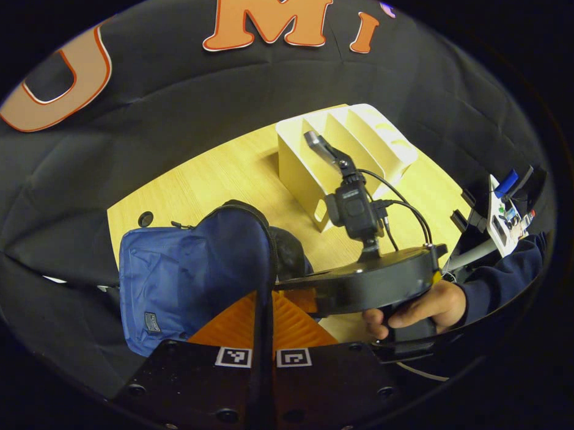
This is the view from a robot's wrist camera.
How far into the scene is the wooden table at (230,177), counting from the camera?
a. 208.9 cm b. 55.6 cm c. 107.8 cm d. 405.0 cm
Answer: b
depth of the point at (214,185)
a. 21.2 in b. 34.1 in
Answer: a
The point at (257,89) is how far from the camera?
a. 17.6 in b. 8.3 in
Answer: a
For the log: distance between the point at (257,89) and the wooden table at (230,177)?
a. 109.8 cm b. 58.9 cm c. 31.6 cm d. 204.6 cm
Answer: c
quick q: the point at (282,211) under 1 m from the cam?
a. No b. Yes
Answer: b
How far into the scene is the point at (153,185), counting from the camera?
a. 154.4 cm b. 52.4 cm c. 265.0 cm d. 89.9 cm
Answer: b
